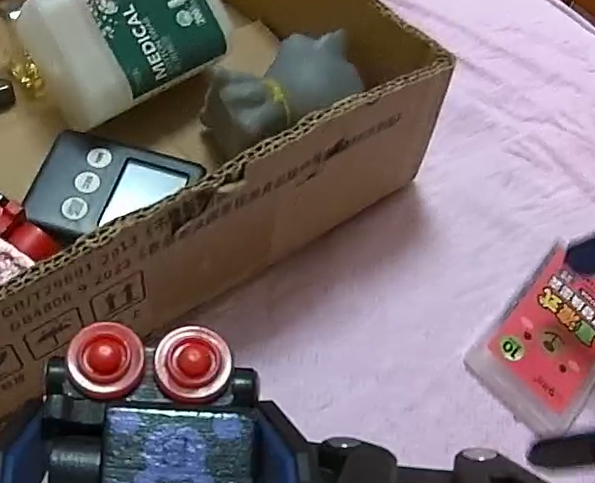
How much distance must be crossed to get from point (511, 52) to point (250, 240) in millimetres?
259

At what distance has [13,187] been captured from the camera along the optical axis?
0.842 ft

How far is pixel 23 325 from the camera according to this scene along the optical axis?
172 millimetres

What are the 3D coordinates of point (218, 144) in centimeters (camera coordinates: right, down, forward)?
(-3.6, -4.5, 28.6)

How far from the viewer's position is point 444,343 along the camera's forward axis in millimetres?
260

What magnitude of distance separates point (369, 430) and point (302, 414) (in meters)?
0.027

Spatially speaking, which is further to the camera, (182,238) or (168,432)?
(182,238)

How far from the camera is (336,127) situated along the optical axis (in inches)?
8.52

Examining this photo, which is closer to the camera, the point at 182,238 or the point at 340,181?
the point at 182,238

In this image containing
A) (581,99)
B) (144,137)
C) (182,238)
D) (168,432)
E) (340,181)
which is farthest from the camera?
(581,99)

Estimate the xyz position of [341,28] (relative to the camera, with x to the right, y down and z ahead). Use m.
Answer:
(0.025, -0.103, 0.293)

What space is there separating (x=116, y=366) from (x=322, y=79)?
0.170 metres

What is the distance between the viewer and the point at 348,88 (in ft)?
0.883

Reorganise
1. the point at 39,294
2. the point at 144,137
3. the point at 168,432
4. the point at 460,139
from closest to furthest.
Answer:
1. the point at 168,432
2. the point at 39,294
3. the point at 144,137
4. the point at 460,139

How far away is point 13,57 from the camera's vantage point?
29.1 centimetres

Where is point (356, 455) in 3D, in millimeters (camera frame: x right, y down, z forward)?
(11, 36, 102)

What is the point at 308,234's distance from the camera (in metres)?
0.262

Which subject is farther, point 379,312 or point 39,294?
point 379,312

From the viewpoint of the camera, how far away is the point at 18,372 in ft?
0.619

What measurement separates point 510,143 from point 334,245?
0.135 meters

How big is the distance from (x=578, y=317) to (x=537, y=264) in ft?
0.115

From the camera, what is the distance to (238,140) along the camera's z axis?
0.251 metres
